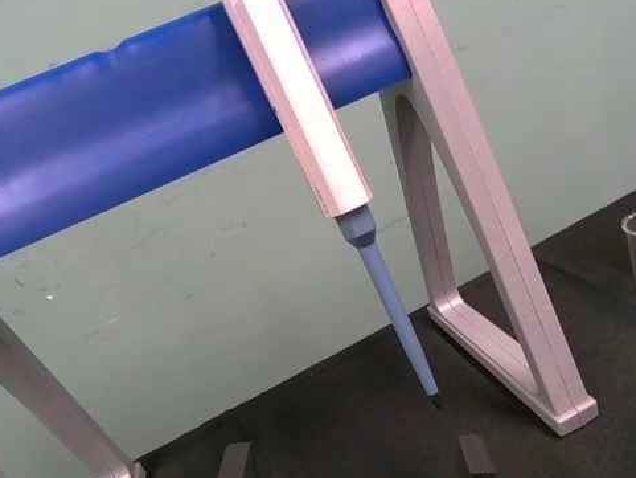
In this picture, how far from the camera is pixel <437, 241> (mm)? Roughly is fine. Just the number.

350

what is distance of the stand @ <109, 142> to the camera
I need it in mm. Roughly is fine. Just the number.

250

Say the depth of pixel <237, 469>. I need it in mm. Roughly is fine. Just the number.

166

What is the distance between the camera and the pipette @ <306, 101> (mm)? Roughly is fine. Just the number.

223

